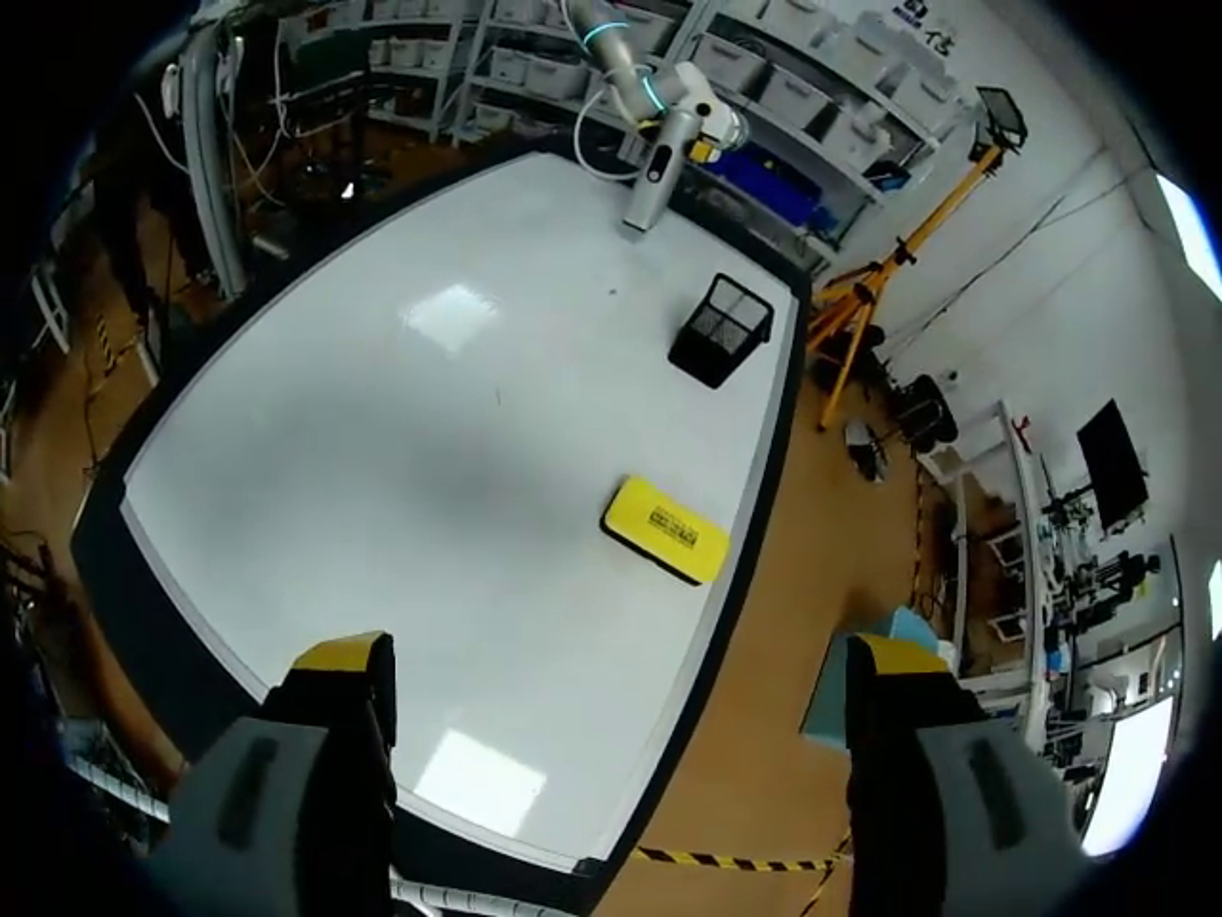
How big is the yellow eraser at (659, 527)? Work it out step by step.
True size ≈ 11.1 cm
Edges: (612, 498), (721, 566)
Size in pixels = √((721 − 612)² + (566 − 498)²) = 128 px
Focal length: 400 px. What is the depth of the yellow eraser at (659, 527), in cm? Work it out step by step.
Depth = focal length × true size ÷ size in pixels = 400 × 11.1 ÷ 128 = 34.7 cm
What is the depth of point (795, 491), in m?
1.534
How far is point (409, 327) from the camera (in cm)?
35.4
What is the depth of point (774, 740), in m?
1.060
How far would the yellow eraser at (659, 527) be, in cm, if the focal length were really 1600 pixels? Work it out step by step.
Depth = focal length × true size ÷ size in pixels = 1600 × 11.1 ÷ 128 = 138.8 cm
